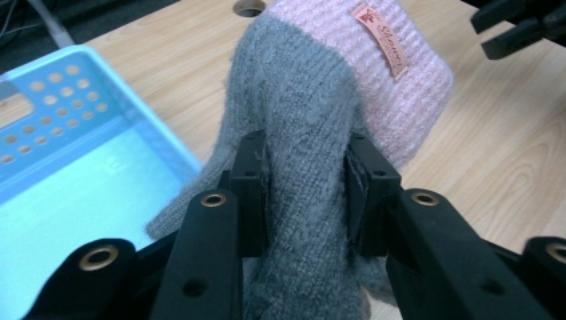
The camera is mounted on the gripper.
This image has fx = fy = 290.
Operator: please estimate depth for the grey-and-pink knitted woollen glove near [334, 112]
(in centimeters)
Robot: I'd estimate 9.3cm.
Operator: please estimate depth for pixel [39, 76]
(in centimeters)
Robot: I'd estimate 23.3cm.
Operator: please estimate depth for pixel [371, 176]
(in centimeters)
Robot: I'd estimate 7.6cm.
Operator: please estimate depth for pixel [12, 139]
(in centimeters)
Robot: I'd estimate 24.9cm.
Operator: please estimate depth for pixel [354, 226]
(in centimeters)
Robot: I'd estimate 8.6cm.
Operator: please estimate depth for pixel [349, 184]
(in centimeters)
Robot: I'd estimate 9.1cm.
